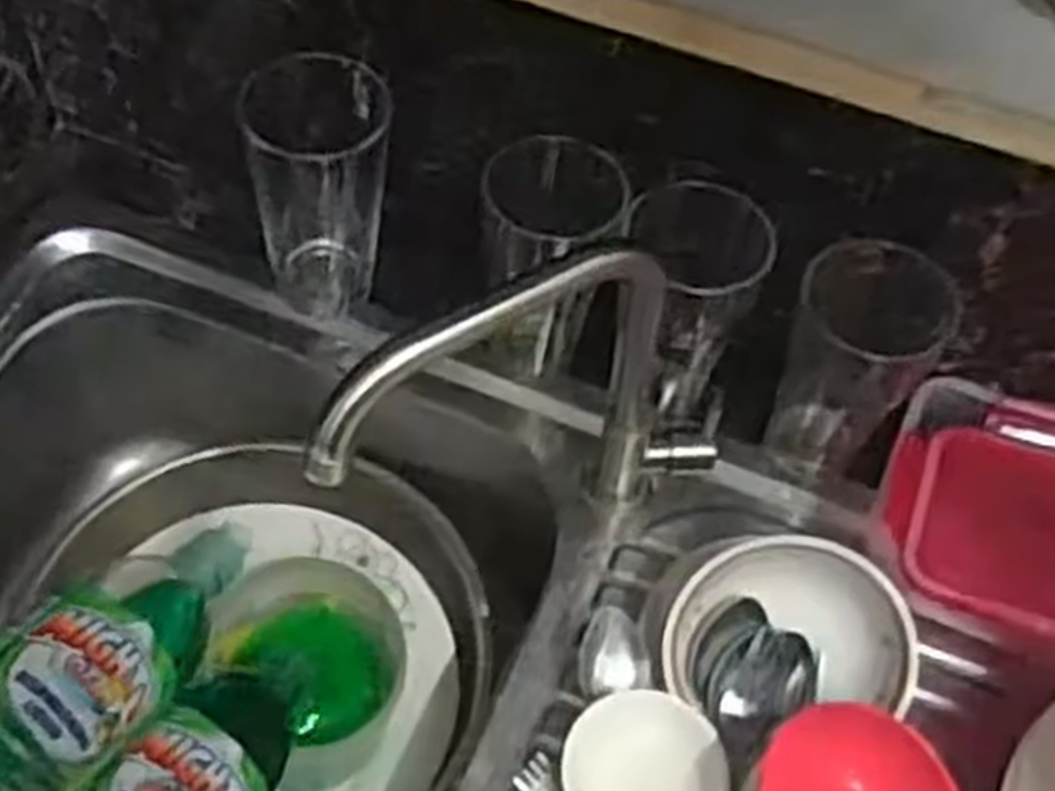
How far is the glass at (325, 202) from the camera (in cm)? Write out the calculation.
Opposite edges: (325, 53), (299, 312)
Actual size ≈ 16.3 cm
Size in the image = √((325 - 299)² + (312 - 53)²) = 260 px
Focal length ≈ 1250 px
Depth = focal length · actual size / size in the image = 1250 · 16.3 / 260 = 78.4 cm
